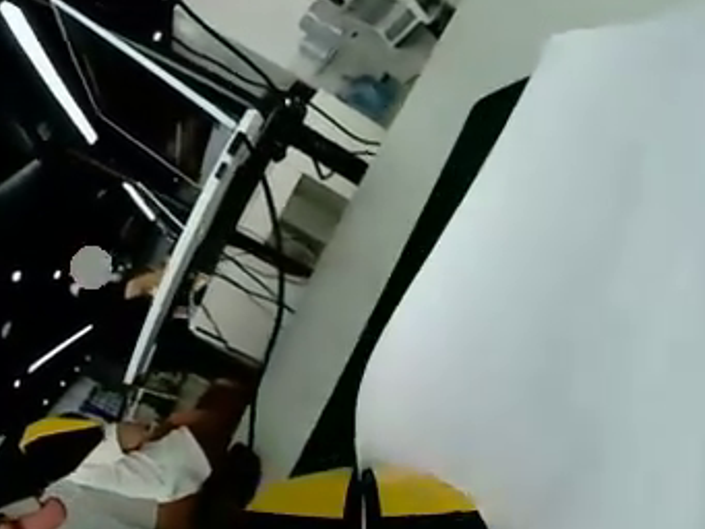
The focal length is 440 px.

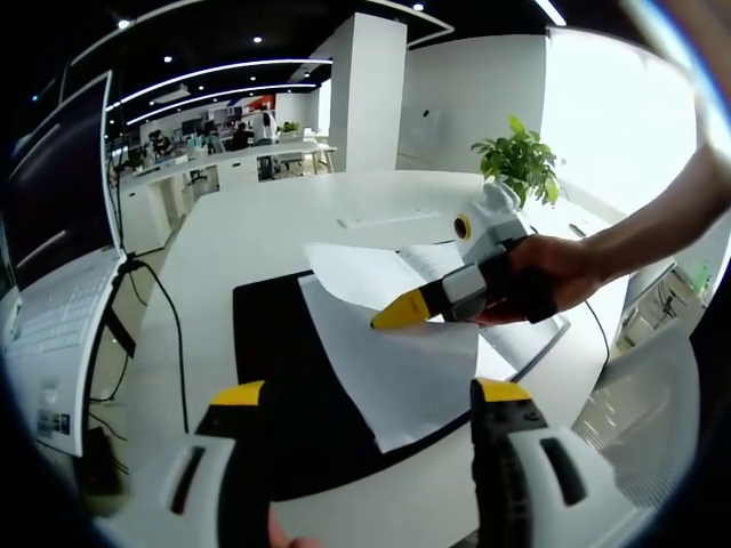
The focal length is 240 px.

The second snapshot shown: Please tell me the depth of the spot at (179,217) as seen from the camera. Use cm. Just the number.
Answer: 241.9
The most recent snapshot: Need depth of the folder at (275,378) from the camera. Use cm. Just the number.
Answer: 23.1
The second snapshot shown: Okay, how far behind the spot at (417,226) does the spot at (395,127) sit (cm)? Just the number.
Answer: 208.8
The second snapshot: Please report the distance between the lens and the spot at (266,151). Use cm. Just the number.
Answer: 208.1
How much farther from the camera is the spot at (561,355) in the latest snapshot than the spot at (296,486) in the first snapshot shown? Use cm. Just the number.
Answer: 16.0
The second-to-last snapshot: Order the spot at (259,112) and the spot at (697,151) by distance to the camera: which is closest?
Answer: spot at (697,151)
